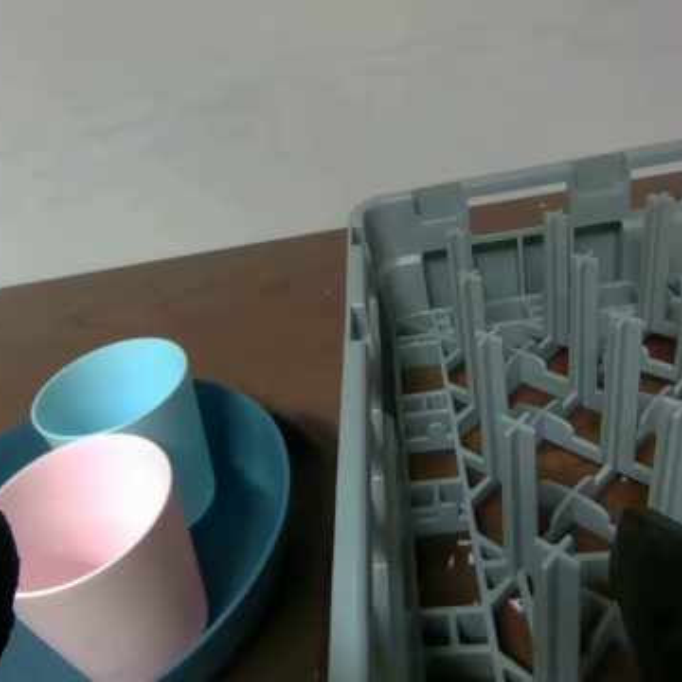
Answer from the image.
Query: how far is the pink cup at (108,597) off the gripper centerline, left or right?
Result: Left by 6.1 centimeters
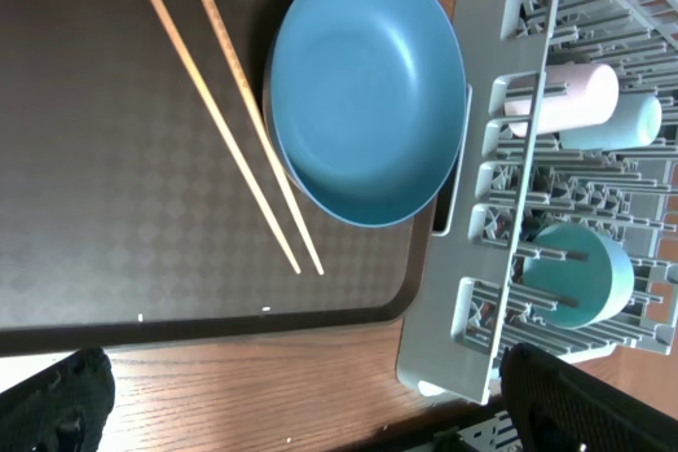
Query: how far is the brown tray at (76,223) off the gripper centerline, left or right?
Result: Left by 14.4 centimeters
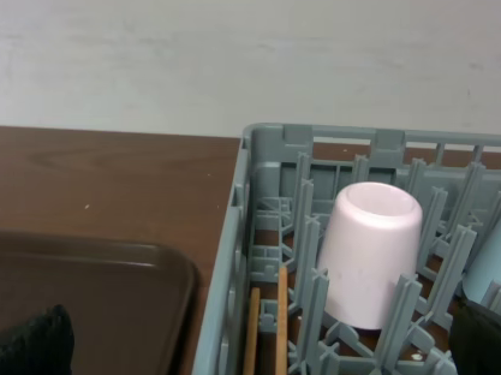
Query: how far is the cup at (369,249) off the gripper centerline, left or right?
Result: Right by 7.2 centimeters
